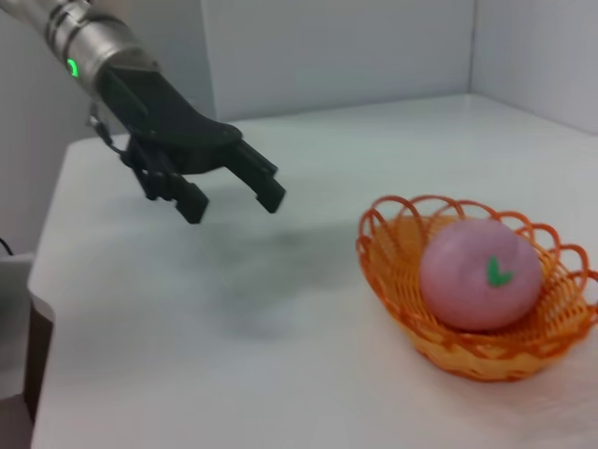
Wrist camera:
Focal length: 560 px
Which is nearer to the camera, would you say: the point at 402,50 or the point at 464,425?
The point at 464,425.
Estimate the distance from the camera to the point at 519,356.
255 mm, roughly.
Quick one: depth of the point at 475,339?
The depth is 256 mm.
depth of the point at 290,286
Somewhere near 394 mm.
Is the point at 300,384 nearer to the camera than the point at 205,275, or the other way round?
The point at 300,384 sits closer.
